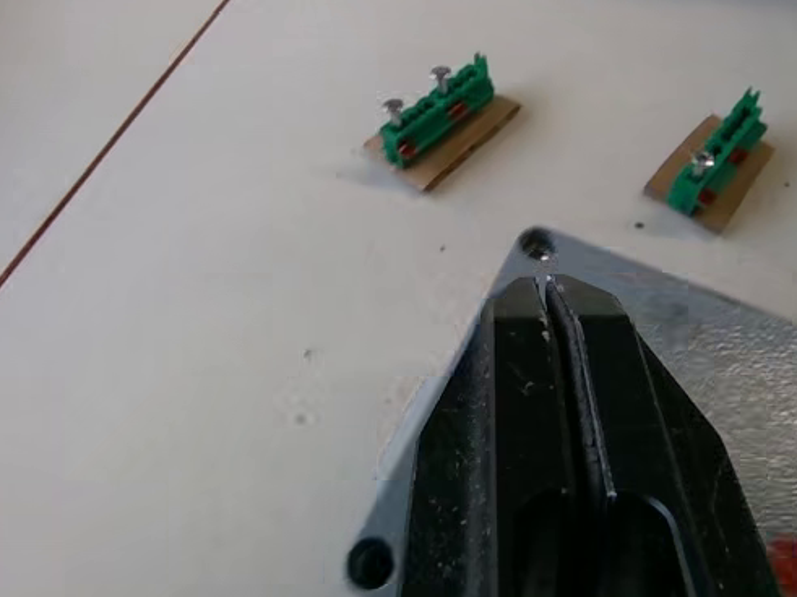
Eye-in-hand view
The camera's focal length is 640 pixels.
Measuring distance in pixels from the image's bottom edge, which of the small silver screw at pixel (439, 72) or the small green terminal block at pixel (710, 172) is closer?
the small green terminal block
After trading the spots of the small green terminal block at pixel (710, 172) and the small silver screw at pixel (439, 72), which way would the small silver screw at pixel (439, 72) have moved in the picture, left or right?
right
